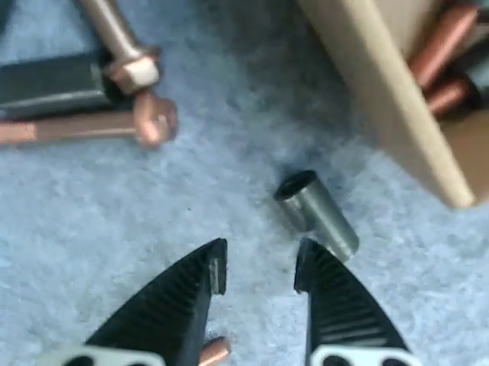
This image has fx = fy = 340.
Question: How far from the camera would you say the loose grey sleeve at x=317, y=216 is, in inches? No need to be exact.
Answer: Approximately 5in

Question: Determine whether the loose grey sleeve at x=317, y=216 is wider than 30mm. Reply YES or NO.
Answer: NO

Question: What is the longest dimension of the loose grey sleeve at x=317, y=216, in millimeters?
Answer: Approximately 38mm

